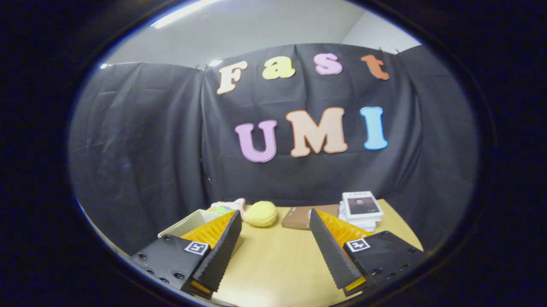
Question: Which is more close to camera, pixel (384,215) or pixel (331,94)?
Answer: Going with pixel (384,215).

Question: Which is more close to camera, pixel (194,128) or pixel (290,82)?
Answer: Going with pixel (290,82).

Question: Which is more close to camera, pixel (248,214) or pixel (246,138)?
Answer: Going with pixel (248,214).

